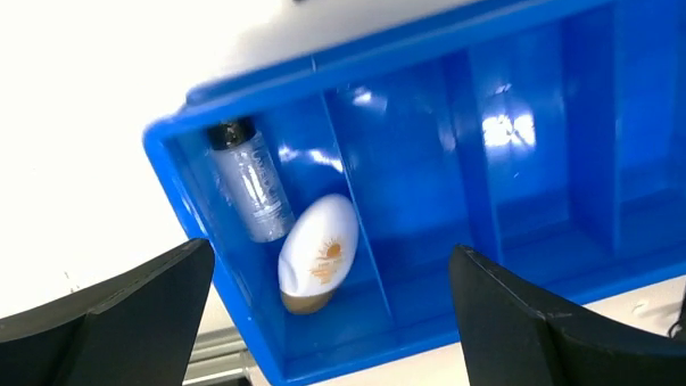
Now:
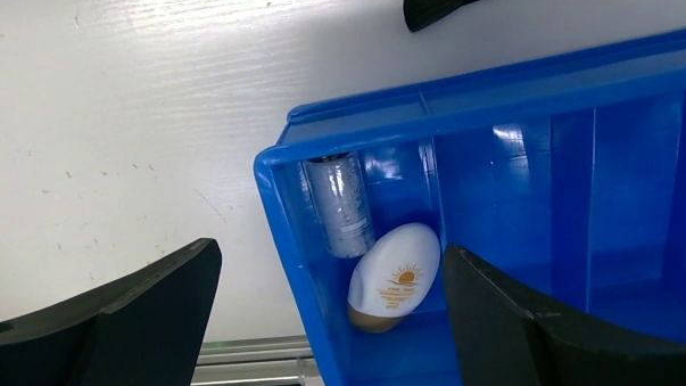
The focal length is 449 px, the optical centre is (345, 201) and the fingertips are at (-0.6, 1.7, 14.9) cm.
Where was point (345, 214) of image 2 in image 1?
[257, 198]
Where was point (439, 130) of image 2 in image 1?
[328, 84]
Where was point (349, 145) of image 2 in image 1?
[242, 110]
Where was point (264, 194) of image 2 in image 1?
[162, 177]
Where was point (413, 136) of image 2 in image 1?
[304, 93]
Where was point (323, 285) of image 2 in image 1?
[245, 273]
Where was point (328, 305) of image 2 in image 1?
[253, 293]
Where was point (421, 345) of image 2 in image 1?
[356, 315]
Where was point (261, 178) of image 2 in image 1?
[154, 157]
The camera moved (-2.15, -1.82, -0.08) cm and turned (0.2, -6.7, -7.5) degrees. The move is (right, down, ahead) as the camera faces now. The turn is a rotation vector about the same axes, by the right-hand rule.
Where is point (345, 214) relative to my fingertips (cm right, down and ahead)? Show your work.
In image 1: (257, 198)
Lens distortion: small
Corrected for the turn = (257, 198) rotated by (-0.2, 6.7, 7.5) degrees = (311, 192)
Disparity in x = 311 - 345 = -34 px
Pixels from centre = 311 - 345 = -34 px
Depth = (focal length * move right - pixels from centre * move ahead) / disparity = (449 * (-2.15) - (-34) * (-0.08)) / (-34) = (-965.35 - 2.72) / (-34) = -968.07 / (-34) = 28.5 cm
Right of the camera = (x - centre x) * depth / focal length = (345 - 345) * 28.5 / 449 = 0.0 cm
Down from the camera = (y - centre y) * depth / focal length = (214 - 201) * 28.5 / 449 = 0.8 cm
From the fingertips = (right, down, depth) - fingertips = (0.0, 0.8, 28.5) - (-0.6, 1.7, 14.9) = (0.6, -0.9, 13.6) cm
Would the fingertips close on that exact spot? no
